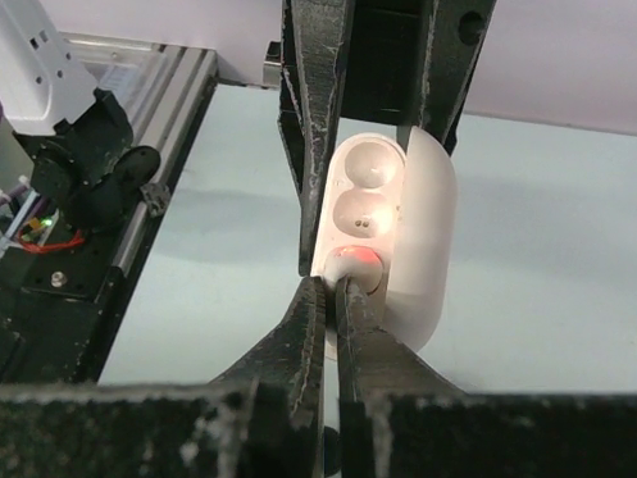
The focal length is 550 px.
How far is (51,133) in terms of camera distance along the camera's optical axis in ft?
1.458

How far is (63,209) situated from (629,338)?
0.556m

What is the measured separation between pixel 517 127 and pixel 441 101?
591mm

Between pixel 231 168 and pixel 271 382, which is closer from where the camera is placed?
pixel 271 382

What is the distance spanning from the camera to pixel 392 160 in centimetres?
15.9

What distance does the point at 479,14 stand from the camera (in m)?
0.157

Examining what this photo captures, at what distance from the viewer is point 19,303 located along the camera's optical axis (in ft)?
1.693

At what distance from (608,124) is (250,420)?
862mm

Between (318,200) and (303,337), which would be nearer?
(303,337)

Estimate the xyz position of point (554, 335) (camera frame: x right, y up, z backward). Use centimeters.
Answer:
(22.6, -9.2, -52.1)

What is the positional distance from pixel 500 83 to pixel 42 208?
0.594m

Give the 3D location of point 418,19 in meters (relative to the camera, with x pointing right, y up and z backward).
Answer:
(0.034, 0.075, -0.185)

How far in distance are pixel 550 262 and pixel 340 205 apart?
48.2cm

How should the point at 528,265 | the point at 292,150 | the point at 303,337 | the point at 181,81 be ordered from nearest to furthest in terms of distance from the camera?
the point at 303,337, the point at 292,150, the point at 528,265, the point at 181,81

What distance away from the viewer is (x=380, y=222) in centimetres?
15.3

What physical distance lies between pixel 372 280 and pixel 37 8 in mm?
395

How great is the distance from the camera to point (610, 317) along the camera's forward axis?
535mm

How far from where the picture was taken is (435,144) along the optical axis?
0.491 feet

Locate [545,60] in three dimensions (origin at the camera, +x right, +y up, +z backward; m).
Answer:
(0.299, 0.234, -0.707)

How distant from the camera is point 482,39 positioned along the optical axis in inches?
6.40

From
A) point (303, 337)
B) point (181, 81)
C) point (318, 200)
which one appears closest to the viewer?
point (303, 337)

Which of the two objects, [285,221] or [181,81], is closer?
[285,221]

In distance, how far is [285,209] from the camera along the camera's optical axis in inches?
23.64
